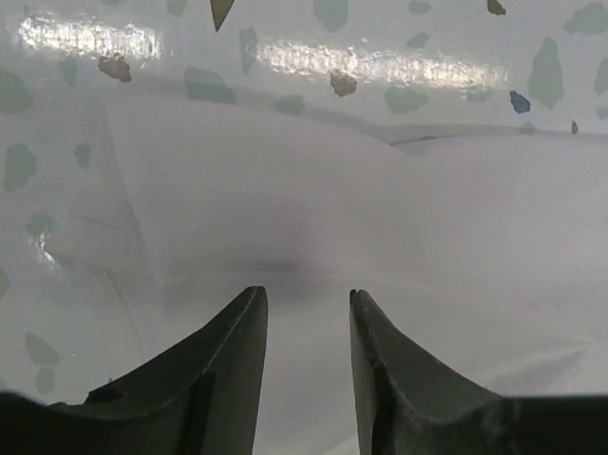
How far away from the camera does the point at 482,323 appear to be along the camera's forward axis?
0.210m

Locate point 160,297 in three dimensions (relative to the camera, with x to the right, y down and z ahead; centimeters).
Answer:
(-5.5, 2.7, 18.7)

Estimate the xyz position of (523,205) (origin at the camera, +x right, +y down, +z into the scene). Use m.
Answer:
(0.094, -0.009, 0.197)

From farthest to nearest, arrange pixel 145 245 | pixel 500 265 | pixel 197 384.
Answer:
pixel 500 265, pixel 145 245, pixel 197 384

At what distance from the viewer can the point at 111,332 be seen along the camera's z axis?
18.8 cm

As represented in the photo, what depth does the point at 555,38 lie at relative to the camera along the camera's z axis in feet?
0.593

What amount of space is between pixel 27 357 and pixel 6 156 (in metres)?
0.076

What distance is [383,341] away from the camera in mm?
98

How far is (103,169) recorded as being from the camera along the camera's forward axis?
172 mm

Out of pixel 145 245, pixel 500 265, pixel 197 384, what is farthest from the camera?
pixel 500 265

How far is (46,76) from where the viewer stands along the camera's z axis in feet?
0.530

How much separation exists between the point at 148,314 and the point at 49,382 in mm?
46

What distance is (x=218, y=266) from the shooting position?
0.613 ft

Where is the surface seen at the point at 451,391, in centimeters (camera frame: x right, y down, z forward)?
(2.3, 2.5, 7.2)

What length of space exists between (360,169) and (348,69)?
38mm

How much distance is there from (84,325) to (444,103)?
16.1 cm

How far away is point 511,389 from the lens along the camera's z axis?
0.222m

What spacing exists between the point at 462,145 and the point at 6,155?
0.165m

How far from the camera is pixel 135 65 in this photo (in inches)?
6.46

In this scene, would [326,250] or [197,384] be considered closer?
[197,384]

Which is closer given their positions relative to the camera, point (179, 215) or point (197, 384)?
point (197, 384)

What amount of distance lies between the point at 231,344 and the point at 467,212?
0.130m
